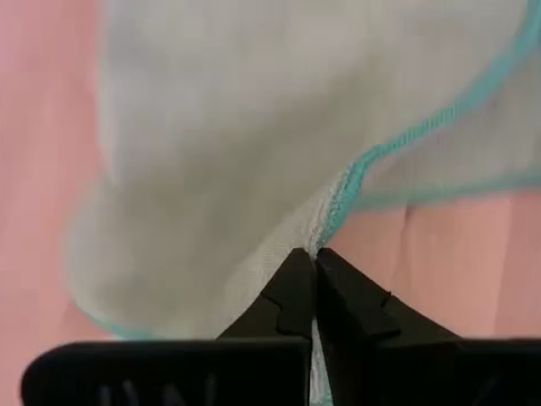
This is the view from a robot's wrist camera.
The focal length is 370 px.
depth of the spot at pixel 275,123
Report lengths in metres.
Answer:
About 0.176 metres
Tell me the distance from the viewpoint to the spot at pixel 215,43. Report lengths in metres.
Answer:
About 0.186 metres
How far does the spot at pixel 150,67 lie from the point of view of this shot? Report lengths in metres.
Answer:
About 0.186 metres
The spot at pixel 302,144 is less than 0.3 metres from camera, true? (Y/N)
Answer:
Y
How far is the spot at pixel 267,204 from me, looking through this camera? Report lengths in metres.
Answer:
About 0.171 metres
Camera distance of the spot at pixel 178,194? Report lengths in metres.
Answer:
About 0.173 metres
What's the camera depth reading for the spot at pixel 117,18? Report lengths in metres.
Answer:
About 0.195 metres
